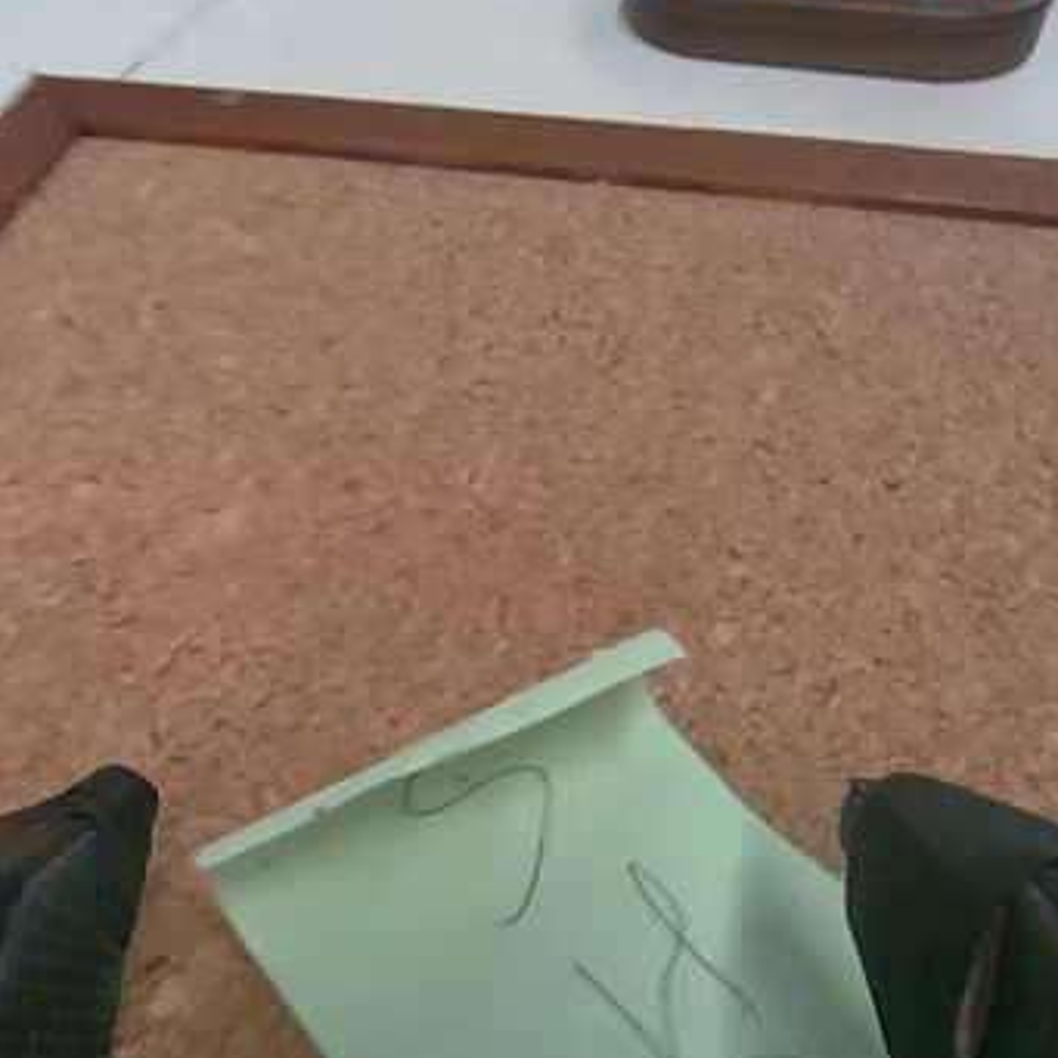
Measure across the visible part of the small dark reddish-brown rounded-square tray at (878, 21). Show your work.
Actual size ≈ 8.3 cm
Endpoints: (631, 21), (1040, 21)
Apparent size = 1040 - 631 = 409 px
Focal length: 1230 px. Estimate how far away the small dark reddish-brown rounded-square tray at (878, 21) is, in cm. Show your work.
Distance from the camera = focal length × actual size / apparent size = 1230 × 8.3 / 409 = 25.0 cm
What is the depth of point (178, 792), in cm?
13.1
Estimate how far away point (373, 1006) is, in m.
0.115
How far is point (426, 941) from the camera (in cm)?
11.9
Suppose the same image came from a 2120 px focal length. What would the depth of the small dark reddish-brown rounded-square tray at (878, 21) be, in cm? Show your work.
Distance from the camera = focal length × actual size / apparent size = 2120 × 8.3 / 409 = 43.0 cm
